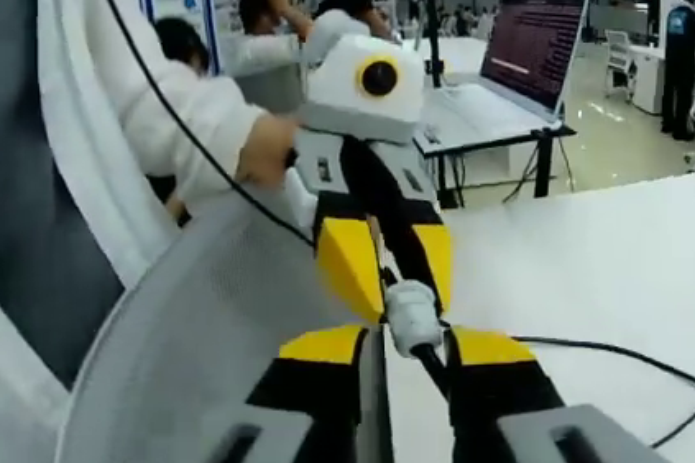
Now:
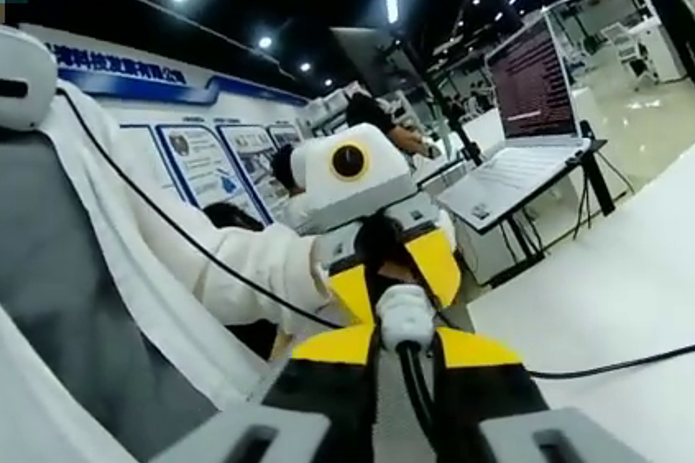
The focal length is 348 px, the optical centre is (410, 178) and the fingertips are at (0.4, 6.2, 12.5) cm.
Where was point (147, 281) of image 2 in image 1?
[76, 99]
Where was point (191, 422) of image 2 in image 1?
[91, 294]
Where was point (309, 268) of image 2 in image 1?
[246, 141]
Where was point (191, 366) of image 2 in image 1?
[99, 219]
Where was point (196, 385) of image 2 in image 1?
[101, 242]
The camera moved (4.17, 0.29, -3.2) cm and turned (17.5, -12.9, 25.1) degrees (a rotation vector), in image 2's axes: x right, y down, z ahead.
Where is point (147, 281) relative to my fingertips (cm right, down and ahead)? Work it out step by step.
Match in image 1: (76, 99)
Lens distortion: too large to triangulate
Depth by eye ≈ 21.9 cm
Right of the camera ≈ -22.0 cm
Down from the camera ≈ 8.7 cm
From the fingertips = (right, down, depth) - fingertips = (-22.0, 8.7, 21.9) - (0.4, 6.2, 12.5) = (-22.4, 2.5, 9.4) cm
Between the fingers? no
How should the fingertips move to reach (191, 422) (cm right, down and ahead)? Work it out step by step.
Match in image 1: (91, 294)
Lens distortion: too large to triangulate
Depth by eye ≈ 16.3 cm
Right of the camera ≈ -15.6 cm
Down from the camera ≈ 17.5 cm
From the fingertips = (right, down, depth) - fingertips = (-15.6, 17.5, 16.3) - (0.4, 6.2, 12.5) = (-16.0, 11.3, 3.8) cm
Between the fingers? no
